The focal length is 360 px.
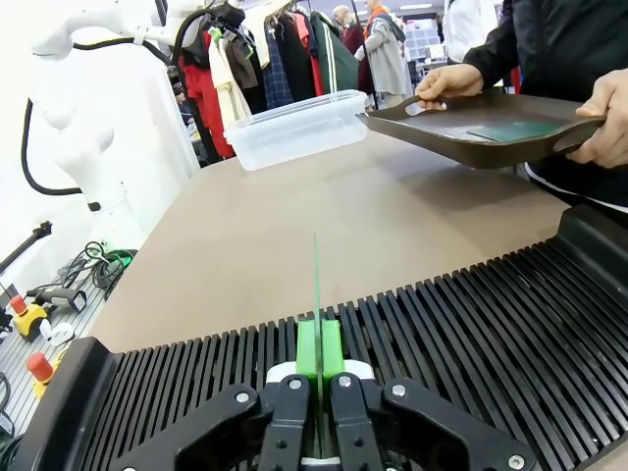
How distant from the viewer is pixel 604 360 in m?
0.154

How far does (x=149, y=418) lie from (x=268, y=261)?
0.221m

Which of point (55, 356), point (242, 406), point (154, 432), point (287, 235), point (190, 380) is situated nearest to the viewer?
point (242, 406)

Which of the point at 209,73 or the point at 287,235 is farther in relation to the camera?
the point at 209,73

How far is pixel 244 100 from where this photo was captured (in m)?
1.855

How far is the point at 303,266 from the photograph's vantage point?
1.201ft

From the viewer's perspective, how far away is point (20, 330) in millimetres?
626

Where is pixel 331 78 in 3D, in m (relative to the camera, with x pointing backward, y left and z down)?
(-1.697, -0.086, -0.843)

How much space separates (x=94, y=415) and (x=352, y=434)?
233 mm

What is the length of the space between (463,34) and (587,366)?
2.320 metres

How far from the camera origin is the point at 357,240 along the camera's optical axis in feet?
1.265

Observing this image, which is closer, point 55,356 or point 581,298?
point 581,298

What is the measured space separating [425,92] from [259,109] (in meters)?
1.472

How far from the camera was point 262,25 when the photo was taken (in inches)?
65.04

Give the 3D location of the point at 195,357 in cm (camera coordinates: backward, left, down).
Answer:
(-25.5, 9.2, 8.9)

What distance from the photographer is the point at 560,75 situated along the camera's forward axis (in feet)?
1.331

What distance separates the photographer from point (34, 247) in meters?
1.004

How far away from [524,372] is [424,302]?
0.100 meters

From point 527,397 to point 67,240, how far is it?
60.13 inches

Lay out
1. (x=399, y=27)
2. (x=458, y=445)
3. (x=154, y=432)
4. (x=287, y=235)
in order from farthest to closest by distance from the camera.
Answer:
(x=399, y=27)
(x=287, y=235)
(x=154, y=432)
(x=458, y=445)

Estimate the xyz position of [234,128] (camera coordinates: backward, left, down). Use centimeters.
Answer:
(-82.9, 19.8, -28.2)

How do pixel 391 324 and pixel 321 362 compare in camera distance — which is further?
pixel 391 324

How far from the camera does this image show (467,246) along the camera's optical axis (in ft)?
1.043
